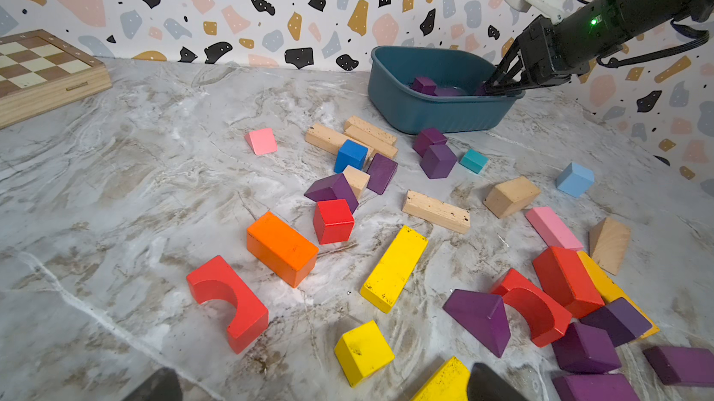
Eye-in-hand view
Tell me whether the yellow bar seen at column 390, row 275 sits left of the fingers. no
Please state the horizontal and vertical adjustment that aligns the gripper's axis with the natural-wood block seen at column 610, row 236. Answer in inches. Move the gripper 13 inches to the right and 3 inches down.
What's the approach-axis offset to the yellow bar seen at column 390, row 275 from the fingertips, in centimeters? 14 centimeters in the pointing direction.
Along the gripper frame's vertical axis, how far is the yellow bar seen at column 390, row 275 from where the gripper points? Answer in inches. The gripper's vertical error to the yellow bar seen at column 390, row 275, expressed in its own frame, is 3 inches down.
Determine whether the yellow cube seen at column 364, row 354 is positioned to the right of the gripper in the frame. yes
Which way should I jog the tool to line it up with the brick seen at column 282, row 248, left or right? Left.
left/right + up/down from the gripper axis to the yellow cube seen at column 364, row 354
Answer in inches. Aligning the claw with the yellow cube seen at column 364, row 354 in the tool frame takes 1 inch to the right and 3 inches down.
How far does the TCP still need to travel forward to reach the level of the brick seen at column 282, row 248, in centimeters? That'd be 13 centimeters.
